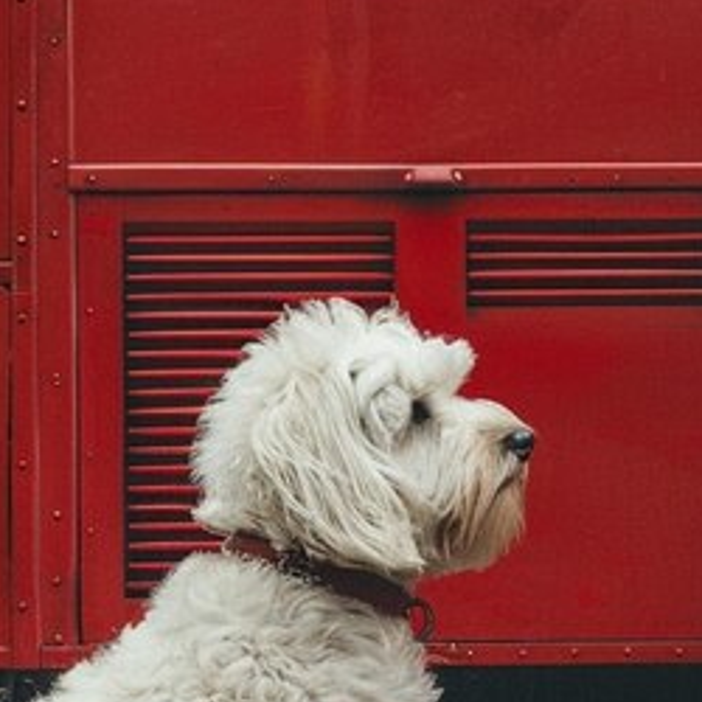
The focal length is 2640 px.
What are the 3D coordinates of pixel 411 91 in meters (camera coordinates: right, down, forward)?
(0.12, -0.53, 5.43)

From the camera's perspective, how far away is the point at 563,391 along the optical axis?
544 cm

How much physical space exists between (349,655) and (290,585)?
16 cm

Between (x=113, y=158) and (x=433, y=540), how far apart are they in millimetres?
1366

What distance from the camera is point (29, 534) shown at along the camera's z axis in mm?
5407

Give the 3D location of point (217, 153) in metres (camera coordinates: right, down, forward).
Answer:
(-0.27, -0.41, 5.42)

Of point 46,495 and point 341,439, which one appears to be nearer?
point 341,439

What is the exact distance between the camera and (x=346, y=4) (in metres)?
5.43

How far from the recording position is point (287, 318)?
4492 millimetres

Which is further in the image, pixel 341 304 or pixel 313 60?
pixel 313 60

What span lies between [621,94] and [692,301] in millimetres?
450

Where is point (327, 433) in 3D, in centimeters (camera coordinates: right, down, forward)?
(-4, 14, 432)

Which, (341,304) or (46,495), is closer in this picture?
(341,304)

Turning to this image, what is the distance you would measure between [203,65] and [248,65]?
9cm

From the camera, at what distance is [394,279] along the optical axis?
5.42 metres

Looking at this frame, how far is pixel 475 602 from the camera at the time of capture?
5.40 meters

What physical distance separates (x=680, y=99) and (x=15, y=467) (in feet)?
5.12

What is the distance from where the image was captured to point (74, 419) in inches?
213

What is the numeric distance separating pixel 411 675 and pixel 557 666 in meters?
0.87

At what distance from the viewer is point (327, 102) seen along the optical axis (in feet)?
17.8

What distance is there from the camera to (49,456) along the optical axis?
5413mm
